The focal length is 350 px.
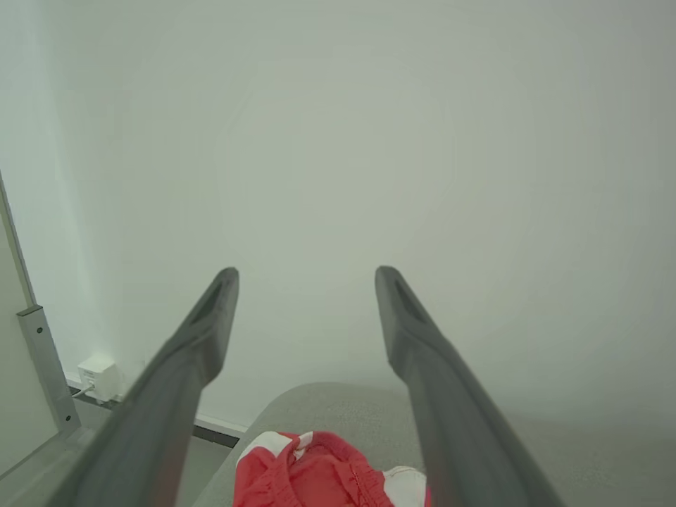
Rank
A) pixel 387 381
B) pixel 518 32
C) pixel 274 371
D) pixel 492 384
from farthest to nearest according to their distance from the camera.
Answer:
pixel 274 371 → pixel 387 381 → pixel 492 384 → pixel 518 32

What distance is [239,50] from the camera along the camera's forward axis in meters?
0.559

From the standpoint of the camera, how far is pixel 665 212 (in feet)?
1.469

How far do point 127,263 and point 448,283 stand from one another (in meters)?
0.668

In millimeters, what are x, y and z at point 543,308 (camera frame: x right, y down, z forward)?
(290, 78, 507)

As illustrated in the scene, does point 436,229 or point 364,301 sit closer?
point 436,229

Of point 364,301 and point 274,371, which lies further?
point 274,371

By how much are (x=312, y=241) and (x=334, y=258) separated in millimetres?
48

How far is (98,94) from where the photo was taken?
659mm

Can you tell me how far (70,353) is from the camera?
2.814ft

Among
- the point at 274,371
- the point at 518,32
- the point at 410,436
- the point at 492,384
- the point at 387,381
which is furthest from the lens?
the point at 274,371

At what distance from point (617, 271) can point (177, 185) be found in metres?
0.716

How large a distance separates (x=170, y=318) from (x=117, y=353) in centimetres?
23.3

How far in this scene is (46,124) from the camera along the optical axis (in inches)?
27.98

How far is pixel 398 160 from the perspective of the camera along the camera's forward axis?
1.725 feet

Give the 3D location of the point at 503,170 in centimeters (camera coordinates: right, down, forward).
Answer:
(22.4, -11.1, 49.0)

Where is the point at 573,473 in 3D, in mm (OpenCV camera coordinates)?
(230, 215, 337)

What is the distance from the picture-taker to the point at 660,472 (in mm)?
338

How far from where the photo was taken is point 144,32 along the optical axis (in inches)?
23.69

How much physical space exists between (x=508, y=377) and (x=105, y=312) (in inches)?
34.19

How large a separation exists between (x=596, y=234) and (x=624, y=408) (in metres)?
0.259

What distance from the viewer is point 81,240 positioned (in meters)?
0.756

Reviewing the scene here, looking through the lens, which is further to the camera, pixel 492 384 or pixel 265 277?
pixel 265 277
